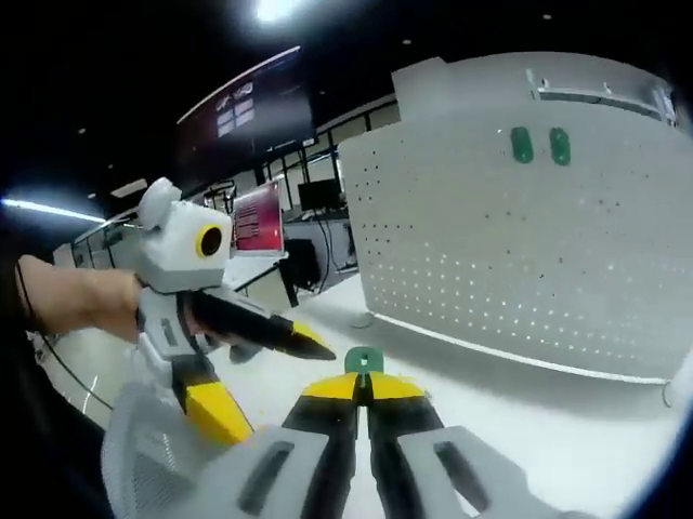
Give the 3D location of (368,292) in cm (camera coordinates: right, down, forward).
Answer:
(1.8, 5.8, 49.1)

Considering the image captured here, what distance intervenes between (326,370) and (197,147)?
839 millimetres

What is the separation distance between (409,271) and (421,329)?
0.412 feet

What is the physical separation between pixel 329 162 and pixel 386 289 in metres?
4.779

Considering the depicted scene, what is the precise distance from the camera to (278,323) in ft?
0.634

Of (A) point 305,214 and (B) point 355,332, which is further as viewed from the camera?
(A) point 305,214

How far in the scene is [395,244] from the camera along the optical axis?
0.392m

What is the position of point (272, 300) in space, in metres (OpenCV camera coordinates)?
(-1.008, 0.394, 2.472)

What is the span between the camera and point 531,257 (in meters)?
0.233

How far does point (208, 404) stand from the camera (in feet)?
0.226

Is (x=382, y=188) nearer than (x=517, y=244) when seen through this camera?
No

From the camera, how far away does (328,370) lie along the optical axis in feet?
1.205

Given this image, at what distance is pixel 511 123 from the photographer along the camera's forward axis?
18.7 cm

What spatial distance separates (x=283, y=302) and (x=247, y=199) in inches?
70.16

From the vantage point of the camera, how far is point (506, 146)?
0.206 meters

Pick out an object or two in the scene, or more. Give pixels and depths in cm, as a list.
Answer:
- green hook assembly [365, 361]: 13.5 cm

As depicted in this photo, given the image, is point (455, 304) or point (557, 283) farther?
point (455, 304)

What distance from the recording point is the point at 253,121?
1.733ft
